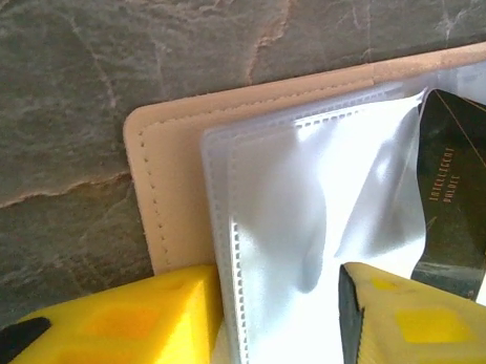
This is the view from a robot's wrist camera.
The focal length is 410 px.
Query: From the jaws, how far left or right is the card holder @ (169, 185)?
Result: 21 mm left
